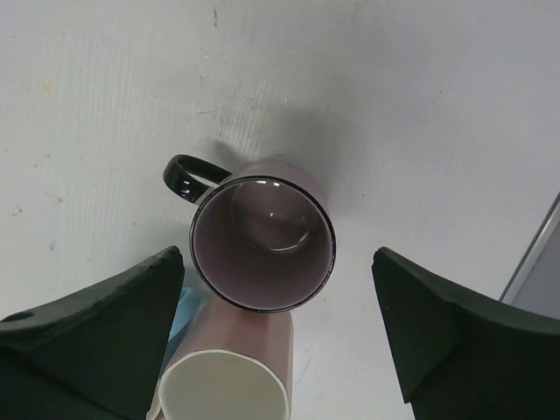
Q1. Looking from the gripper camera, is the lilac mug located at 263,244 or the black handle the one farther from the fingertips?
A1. lilac mug

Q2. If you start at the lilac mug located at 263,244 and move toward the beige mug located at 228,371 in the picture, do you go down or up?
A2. down

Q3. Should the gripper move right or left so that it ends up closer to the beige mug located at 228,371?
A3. left

